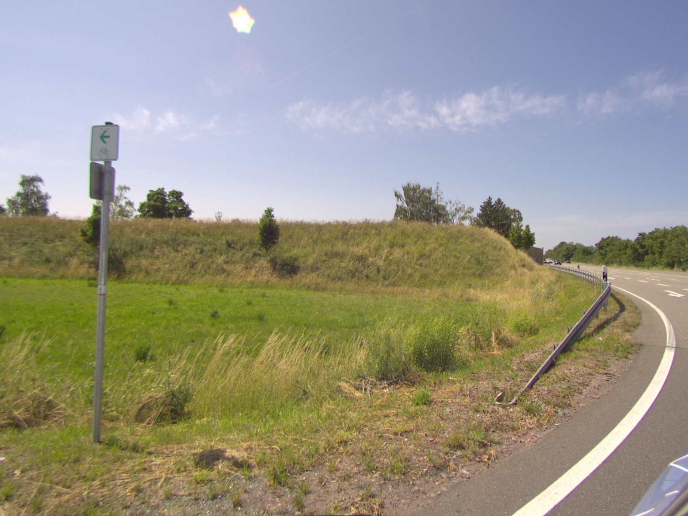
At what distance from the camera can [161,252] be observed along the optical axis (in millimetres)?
41587

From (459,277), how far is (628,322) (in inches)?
1247

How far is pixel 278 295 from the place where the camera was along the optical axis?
30558 millimetres

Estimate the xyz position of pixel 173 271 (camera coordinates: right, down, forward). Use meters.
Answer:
(-15.68, 1.16, 39.23)

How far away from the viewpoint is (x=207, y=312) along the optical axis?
68.2 ft

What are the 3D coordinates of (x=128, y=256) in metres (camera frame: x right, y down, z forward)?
(-20.54, -0.16, 40.64)

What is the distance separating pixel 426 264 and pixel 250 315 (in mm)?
25701

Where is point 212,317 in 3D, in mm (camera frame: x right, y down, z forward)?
(-5959, 2598, 19275)

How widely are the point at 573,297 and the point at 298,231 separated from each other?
30.5 metres

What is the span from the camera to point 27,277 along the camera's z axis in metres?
37.5

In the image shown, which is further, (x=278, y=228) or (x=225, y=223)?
(x=225, y=223)

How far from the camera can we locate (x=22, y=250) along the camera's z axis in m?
40.9

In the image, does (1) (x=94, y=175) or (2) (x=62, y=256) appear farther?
(2) (x=62, y=256)

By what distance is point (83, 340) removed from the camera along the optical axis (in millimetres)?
13892

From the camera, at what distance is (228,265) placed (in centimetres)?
4009

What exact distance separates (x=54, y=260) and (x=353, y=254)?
27.9 m

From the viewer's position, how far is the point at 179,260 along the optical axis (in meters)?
40.5

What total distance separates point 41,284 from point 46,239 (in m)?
11.4

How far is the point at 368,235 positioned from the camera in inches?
1783

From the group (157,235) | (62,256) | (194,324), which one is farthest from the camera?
(157,235)

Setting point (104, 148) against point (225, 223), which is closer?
point (104, 148)

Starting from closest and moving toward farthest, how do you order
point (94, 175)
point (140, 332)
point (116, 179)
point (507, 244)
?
point (94, 175) < point (116, 179) < point (140, 332) < point (507, 244)

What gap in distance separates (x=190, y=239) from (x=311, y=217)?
1299 cm
